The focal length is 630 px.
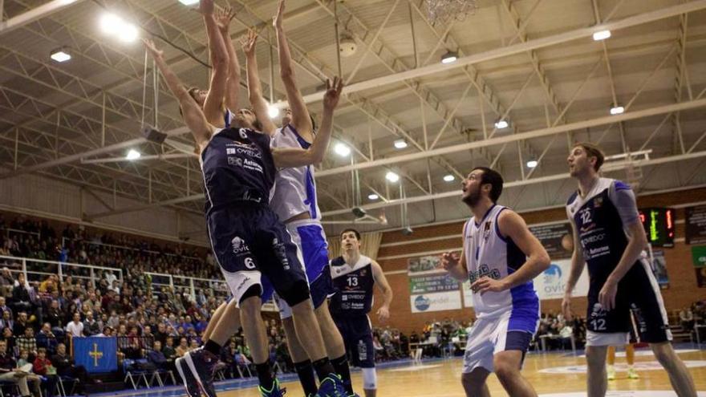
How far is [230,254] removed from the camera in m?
3.47

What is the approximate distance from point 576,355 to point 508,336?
15954 mm

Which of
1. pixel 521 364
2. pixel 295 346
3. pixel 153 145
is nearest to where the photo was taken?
pixel 521 364

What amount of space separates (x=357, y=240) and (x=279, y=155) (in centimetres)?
273

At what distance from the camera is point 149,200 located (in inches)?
987

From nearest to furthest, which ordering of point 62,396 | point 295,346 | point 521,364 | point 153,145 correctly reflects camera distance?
point 521,364
point 295,346
point 62,396
point 153,145

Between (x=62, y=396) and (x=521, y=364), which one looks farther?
(x=62, y=396)

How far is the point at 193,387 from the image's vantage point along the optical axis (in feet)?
12.5

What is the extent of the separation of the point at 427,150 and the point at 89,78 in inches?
396

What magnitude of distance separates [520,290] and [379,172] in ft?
81.9

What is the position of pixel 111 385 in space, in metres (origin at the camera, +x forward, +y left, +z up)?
(13.92, 5.30, -4.10)

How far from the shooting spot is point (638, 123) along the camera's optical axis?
2398cm

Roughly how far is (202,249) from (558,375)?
24760 millimetres

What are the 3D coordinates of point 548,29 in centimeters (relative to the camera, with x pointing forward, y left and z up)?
(1658, -510, 442)

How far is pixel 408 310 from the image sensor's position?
104 feet

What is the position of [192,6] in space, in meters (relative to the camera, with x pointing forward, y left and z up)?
(12.41, 3.14, 3.75)

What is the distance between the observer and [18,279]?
47.7 ft

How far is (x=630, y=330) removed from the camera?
4.17 metres

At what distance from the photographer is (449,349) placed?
27.3 meters

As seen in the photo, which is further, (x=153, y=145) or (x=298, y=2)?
(x=153, y=145)

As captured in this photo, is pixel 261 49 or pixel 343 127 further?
pixel 343 127

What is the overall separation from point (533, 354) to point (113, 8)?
55.5 ft

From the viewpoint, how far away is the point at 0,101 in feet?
61.6
